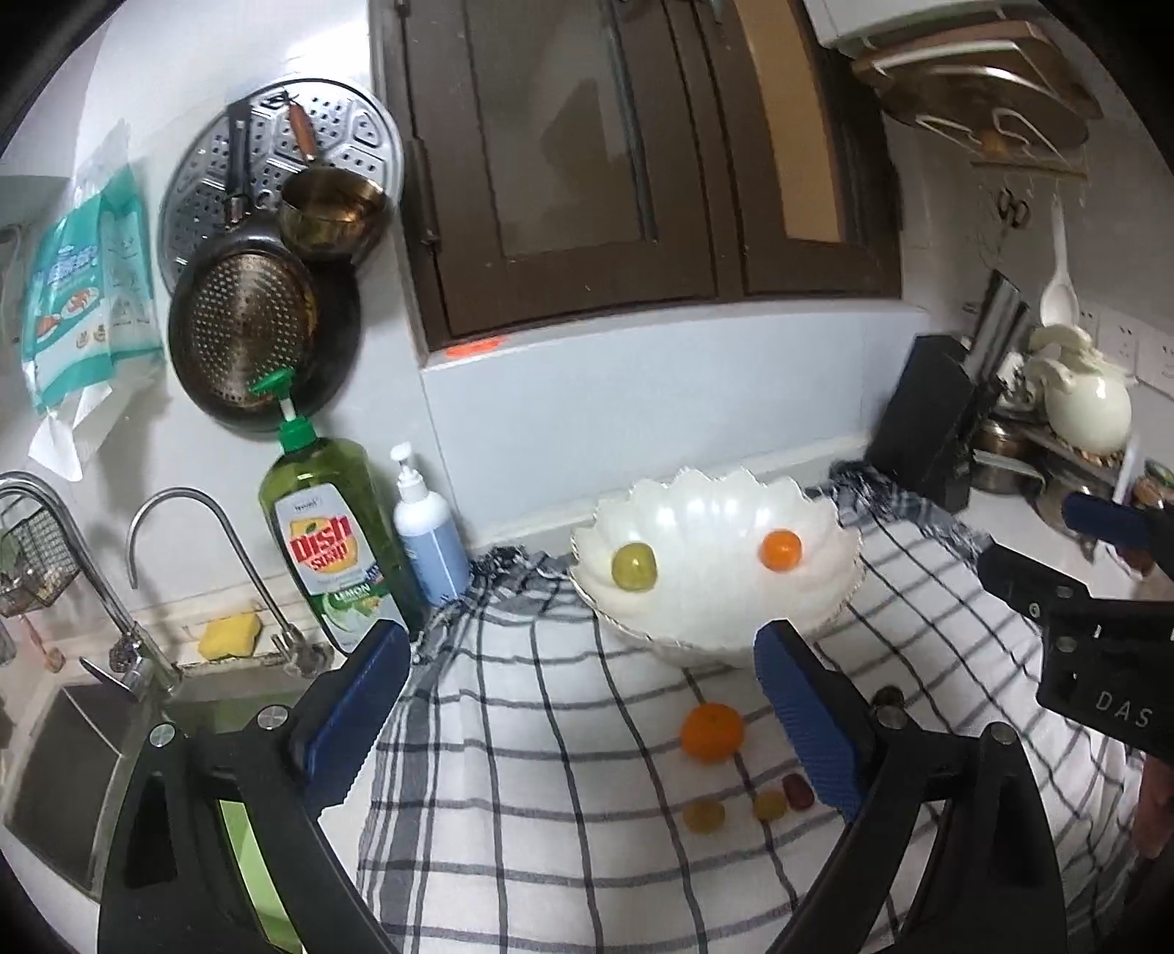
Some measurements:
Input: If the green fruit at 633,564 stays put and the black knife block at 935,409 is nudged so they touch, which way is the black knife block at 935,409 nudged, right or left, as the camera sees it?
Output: left
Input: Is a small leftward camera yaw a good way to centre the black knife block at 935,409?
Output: no
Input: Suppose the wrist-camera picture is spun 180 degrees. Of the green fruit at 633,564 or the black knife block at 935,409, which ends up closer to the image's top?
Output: the green fruit
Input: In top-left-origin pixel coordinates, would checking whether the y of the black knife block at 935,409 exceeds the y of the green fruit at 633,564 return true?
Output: no
